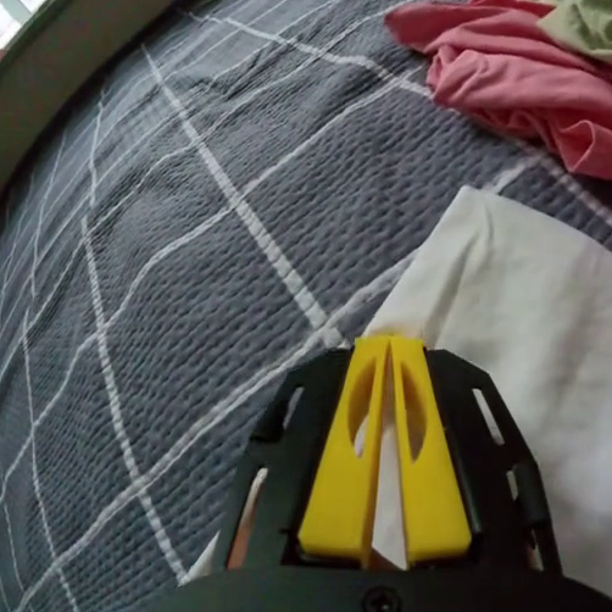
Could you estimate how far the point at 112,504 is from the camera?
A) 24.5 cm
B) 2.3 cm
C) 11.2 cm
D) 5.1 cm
A

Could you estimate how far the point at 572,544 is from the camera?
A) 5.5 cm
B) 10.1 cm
B

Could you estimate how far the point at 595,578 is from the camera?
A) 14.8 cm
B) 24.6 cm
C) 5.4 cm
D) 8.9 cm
D

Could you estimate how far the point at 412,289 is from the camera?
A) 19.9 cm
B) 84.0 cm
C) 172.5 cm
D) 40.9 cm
A

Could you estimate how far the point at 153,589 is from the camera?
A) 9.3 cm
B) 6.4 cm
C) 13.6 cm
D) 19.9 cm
D

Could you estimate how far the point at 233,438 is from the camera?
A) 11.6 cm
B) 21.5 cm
B

